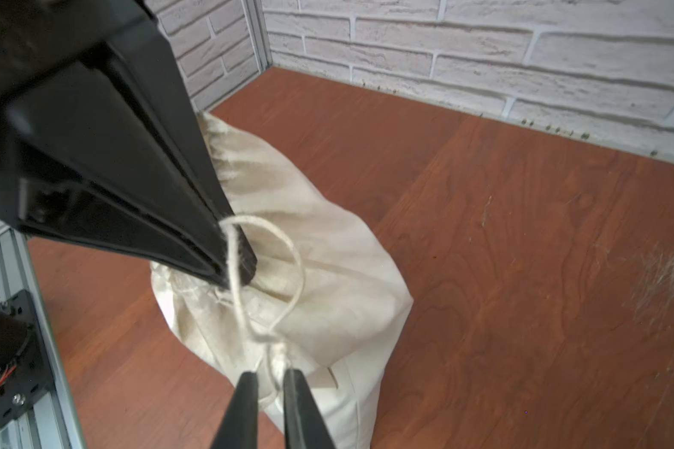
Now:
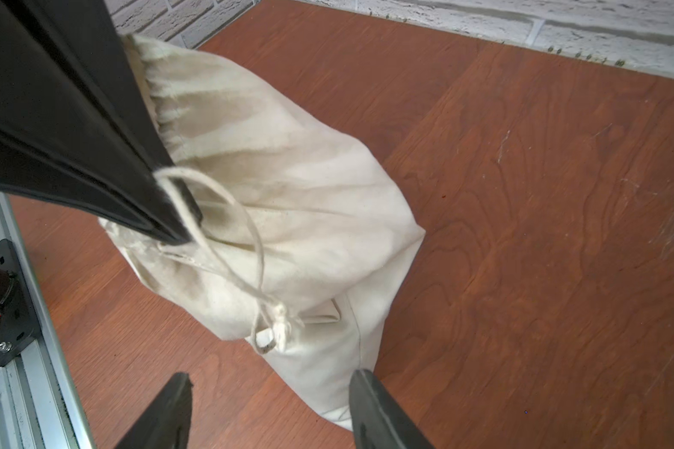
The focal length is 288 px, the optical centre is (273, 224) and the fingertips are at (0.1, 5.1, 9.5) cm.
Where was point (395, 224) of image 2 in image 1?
[395, 291]
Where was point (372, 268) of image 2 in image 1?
[380, 329]
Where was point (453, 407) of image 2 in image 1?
out of view
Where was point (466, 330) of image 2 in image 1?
[461, 389]
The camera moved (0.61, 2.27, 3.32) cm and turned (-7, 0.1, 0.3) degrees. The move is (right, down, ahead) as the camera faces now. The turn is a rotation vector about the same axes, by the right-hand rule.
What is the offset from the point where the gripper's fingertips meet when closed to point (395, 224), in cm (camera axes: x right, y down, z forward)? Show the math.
Same point in image 1: (395, 291)
Lens distortion: small, but non-square pixels can throw off triangulation
Depth ≈ 14.8 cm
Right of the camera = (x - centre x) * depth / focal length = (395 - 273) * 14.8 / 288 = 6.3 cm
Down from the camera = (y - centre y) * depth / focal length = (224 - 224) * 14.8 / 288 = 0.0 cm
From the fingertips = (right, down, depth) - fingertips = (6.3, 0.0, 14.8) - (0.1, 5.1, 9.5) = (6.2, -5.1, 5.3) cm
Between the fingers? no
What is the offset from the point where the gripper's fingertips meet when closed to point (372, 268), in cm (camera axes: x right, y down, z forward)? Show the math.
Same point in image 1: (380, 329)
Lens distortion: small, but non-square pixels can throw off triangulation
Depth ≈ 13.9 cm
Right of the camera = (x - centre x) * depth / focal length = (372 - 273) * 13.9 / 288 = 4.8 cm
Down from the camera = (y - centre y) * depth / focal length = (268 - 224) * 13.9 / 288 = 2.1 cm
From the fingertips = (right, down, depth) - fingertips = (4.8, 2.1, 13.9) - (0.1, 5.1, 9.5) = (4.7, -3.0, 4.4) cm
Between the fingers? no
